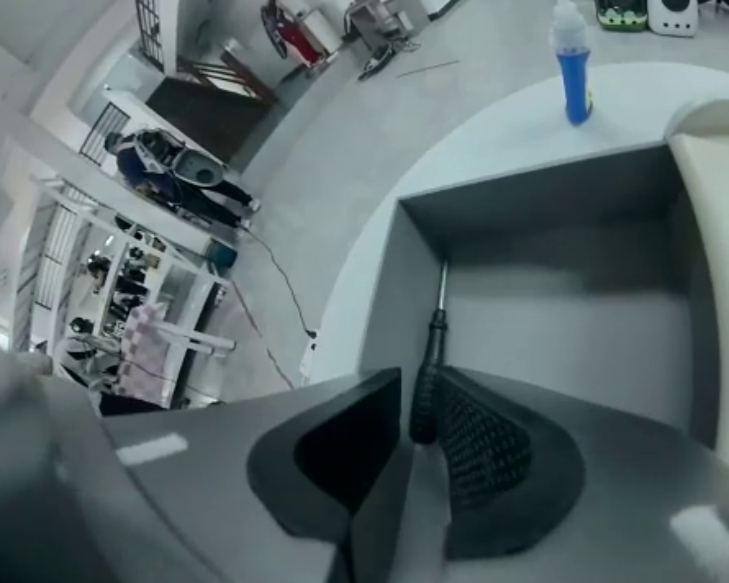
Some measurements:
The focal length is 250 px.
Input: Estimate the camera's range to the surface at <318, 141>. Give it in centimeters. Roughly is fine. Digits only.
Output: 216
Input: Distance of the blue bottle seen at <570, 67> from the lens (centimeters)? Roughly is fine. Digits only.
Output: 8
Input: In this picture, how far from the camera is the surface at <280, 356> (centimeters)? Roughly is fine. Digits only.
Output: 141
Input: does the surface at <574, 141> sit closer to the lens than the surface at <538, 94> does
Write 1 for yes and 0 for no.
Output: 1
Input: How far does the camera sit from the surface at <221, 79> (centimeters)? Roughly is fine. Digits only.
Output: 383
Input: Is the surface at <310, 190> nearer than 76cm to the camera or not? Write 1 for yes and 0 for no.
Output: 0
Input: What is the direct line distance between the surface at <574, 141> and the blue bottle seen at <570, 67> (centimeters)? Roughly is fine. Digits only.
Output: 6
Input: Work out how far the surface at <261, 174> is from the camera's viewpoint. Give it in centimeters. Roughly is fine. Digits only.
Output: 259
